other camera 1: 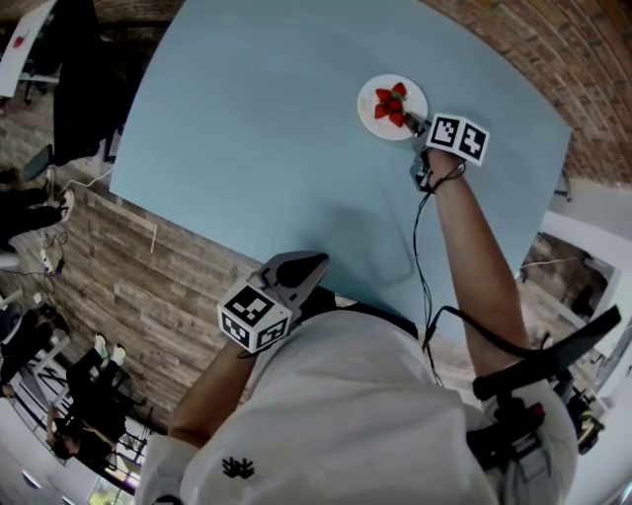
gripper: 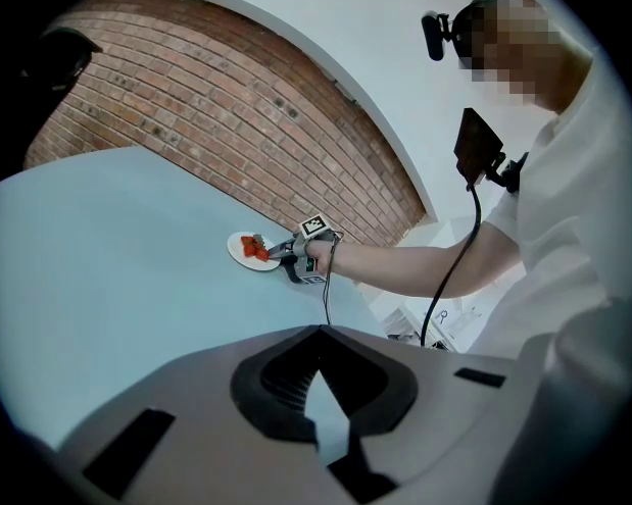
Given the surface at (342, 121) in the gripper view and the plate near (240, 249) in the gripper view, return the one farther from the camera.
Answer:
the surface at (342, 121) in the gripper view
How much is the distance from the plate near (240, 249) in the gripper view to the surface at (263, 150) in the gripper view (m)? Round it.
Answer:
0.45 m
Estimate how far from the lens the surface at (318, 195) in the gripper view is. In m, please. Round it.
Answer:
0.73 m
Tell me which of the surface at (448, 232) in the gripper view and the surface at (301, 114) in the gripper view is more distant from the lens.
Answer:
the surface at (448, 232) in the gripper view
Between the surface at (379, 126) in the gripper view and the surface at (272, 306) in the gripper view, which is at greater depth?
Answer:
the surface at (379, 126) in the gripper view
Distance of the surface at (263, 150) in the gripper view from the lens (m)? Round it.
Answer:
0.55 m
